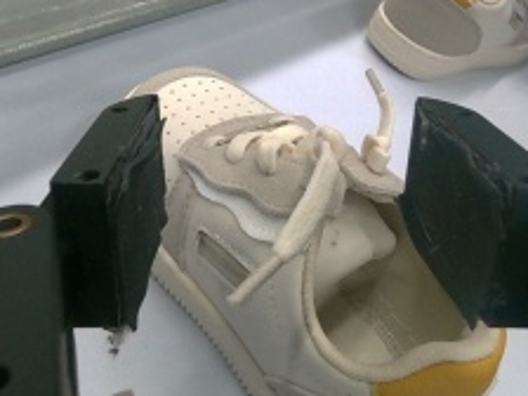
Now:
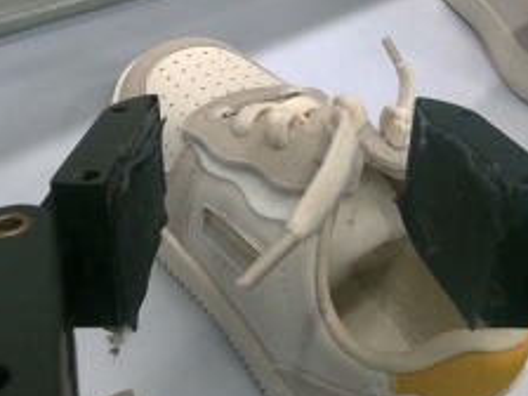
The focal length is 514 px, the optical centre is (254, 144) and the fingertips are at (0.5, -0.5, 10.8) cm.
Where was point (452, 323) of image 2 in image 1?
[433, 334]
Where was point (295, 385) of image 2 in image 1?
out of view
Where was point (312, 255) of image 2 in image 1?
[298, 274]
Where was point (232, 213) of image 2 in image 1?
[225, 235]
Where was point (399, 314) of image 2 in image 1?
[384, 330]
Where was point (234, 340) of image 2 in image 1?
[228, 356]
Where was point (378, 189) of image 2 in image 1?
[362, 211]
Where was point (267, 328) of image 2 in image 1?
[258, 343]
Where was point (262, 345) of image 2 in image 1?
[254, 359]
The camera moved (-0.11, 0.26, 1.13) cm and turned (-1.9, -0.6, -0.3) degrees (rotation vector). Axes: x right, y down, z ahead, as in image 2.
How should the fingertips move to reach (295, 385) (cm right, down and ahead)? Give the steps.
Same point in image 1: out of view, so can't triangulate
Depth ≈ 13.3 cm
Right of the camera = (x - centre x) × depth / focal length = (295 - 254) × 13.3 / 514 = 1.1 cm
Down from the camera = (y - centre y) × depth / focal length = (385 - 144) × 13.3 / 514 = 6.2 cm
From the fingertips = (right, down, depth) - fingertips = (1.1, 6.2, 13.3) - (0.5, -0.5, 10.8) = (0.6, 6.7, 2.5) cm
Between the fingers? no
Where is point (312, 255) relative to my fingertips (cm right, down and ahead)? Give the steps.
Same point in image 1: (298, 274)
Lens distortion: small
Corrected for the turn = (298, 274) rotated by (1.9, 0.6, 0.3) degrees = (302, 256)
Disparity in x = 302 - 312 = -10 px
Pixels from centre = 302 - 254 = 48 px
Depth = (focal length × move right - pixels from centre × move ahead) / disparity = (514 × (-0.11) - 48 × 1.13) / (-10) = (-56.54 - 54.24) / (-10) = -110.78 / (-10) = 11.1 cm
Right of the camera = (x - centre x) × depth / focal length = (312 - 254) × 11.1 / 514 = 1.3 cm
Down from the camera = (y - centre y) × depth / focal length = (255 - 144) × 11.1 / 514 = 2.4 cm
From the fingertips = (right, down, depth) - fingertips = (1.3, 2.4, 11.1) - (0.5, -0.5, 10.8) = (0.8, 2.9, 0.3) cm
Between the fingers? no
